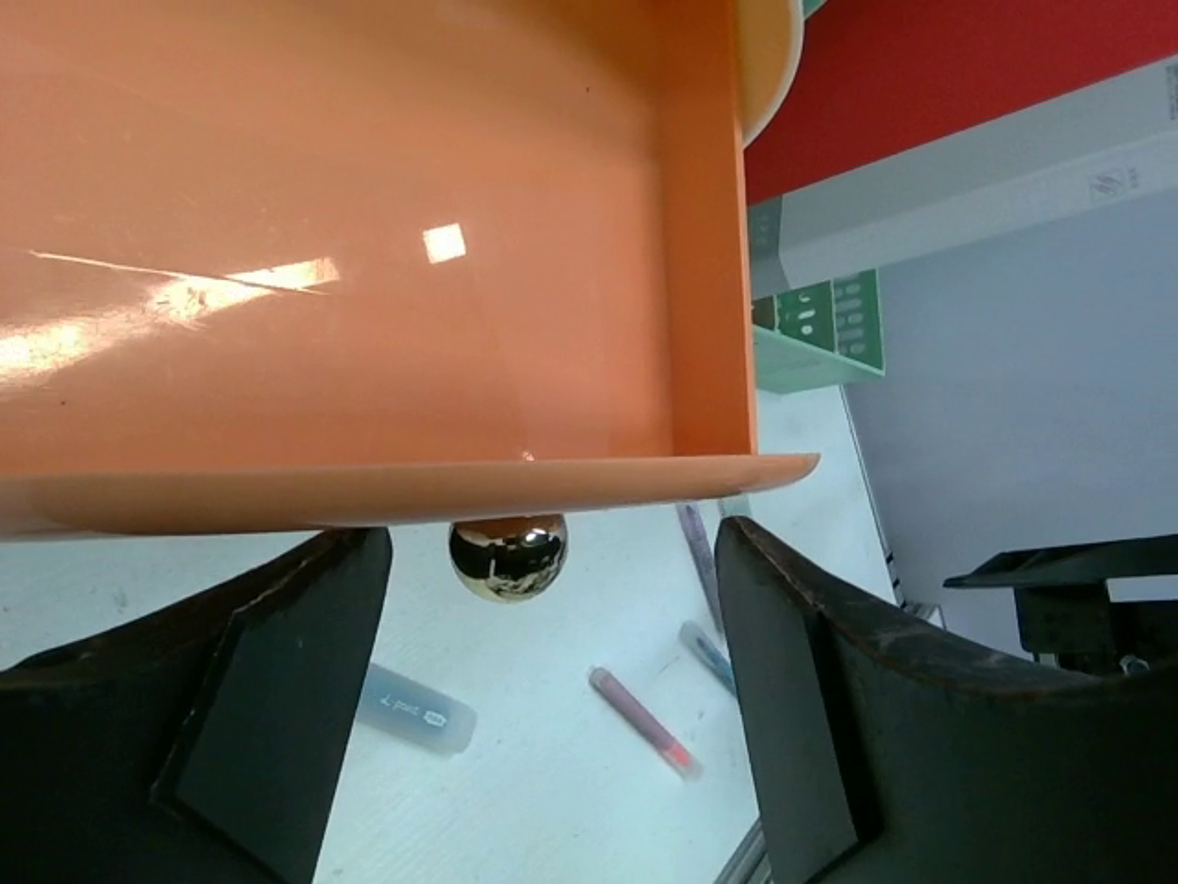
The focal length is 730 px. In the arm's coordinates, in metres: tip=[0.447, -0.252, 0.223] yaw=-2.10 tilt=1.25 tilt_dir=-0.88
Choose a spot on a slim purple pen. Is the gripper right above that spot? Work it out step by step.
Slim purple pen: at (608, 686)
Going straight down, the gripper lands at: (549, 530)
Gap right in the picture: about 0.230 m
Gap up in the picture: about -0.061 m
Picture right, in the arm's axes = (cos(yaw), sin(yaw)) = (cos(-2.10), sin(-2.10)) = (-0.505, -0.863)
Picture up, in the arm's axes = (-sin(yaw), cos(yaw)) = (0.863, -0.505)
Move = gap right * picture right + gap up * picture up = 0.230 * (-0.505, -0.863) + (-0.061) * (0.863, -0.505) = (-0.169, -0.168) m
New position = tip + move = (0.447, -0.252) + (-0.169, -0.168) = (0.278, -0.420) m
Distance to move = sqrt((-0.169)^2 + (-0.168)^2) = 0.238 m
Lined up (within 0.02 m)? 0.238 >= 0.02, so no
